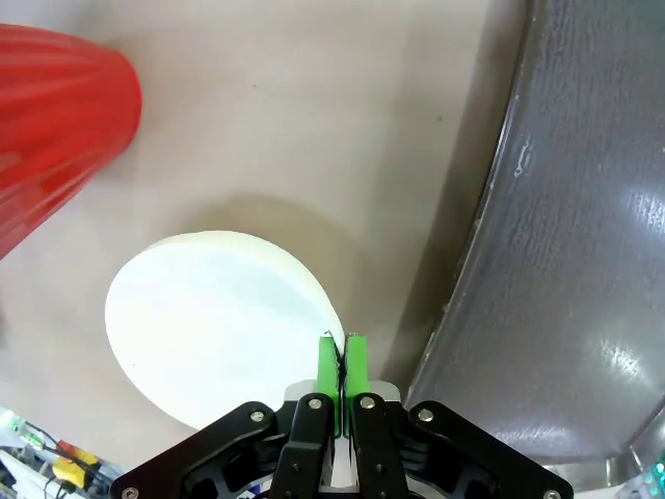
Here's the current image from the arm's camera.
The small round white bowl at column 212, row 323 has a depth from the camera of 6.4 inches.
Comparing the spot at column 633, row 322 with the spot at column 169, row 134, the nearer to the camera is the spot at column 169, row 134.
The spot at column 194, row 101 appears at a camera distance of 5.9 inches.
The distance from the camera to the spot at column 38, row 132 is 3.1 inches.
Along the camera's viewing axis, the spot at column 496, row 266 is 6.9 inches out.
